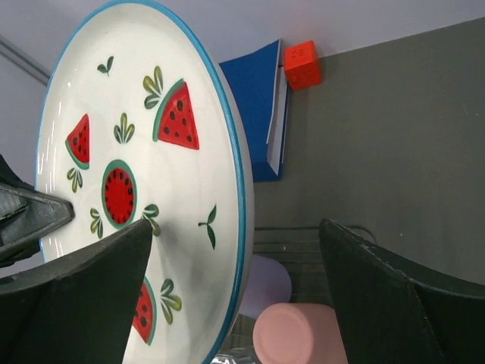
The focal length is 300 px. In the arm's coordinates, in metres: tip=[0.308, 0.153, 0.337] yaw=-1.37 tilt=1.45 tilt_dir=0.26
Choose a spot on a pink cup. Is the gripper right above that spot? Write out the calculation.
Pink cup: pixel (293, 333)
Where the gripper would land: (235, 224)
Error right in the picture ≈ -0.028 m, after correcting for the viewing angle (in raw pixels, the point is right of the landing spot)
Error up in the picture ≈ -0.034 m
Picture right, in the arm's axes = (cos(yaw), sin(yaw)) = (cos(-1.37), sin(-1.37)) = (0.199, -0.980)
Picture up, in the arm's axes = (-sin(yaw), cos(yaw)) = (0.980, 0.199)
Move = error right * picture right + error up * picture up = -0.028 * (0.199, -0.980) + (-0.034) * (0.980, 0.199) = (-0.039, 0.021) m
Goal = tip + move = (0.308, 0.153) + (-0.039, 0.021) = (0.269, 0.174) m
Distance to move = sqrt((-0.039)^2 + 0.021^2) = 0.044 m
Lined up (within 0.02 m)? 0.044 >= 0.02, so no
